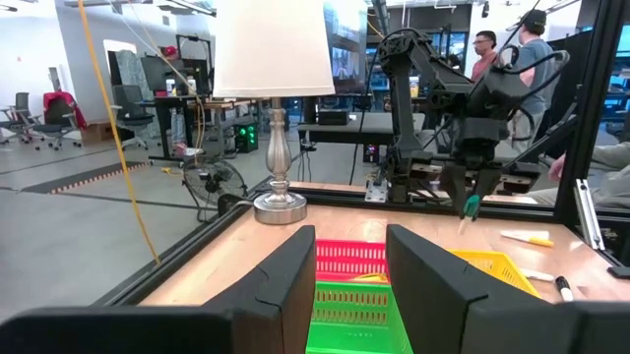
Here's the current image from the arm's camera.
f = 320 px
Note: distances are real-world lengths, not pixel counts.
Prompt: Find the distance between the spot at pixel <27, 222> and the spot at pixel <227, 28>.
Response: approx. 3.35 m

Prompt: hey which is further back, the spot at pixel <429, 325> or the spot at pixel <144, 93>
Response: the spot at pixel <144, 93>

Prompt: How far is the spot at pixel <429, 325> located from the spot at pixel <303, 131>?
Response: approx. 1.56 m

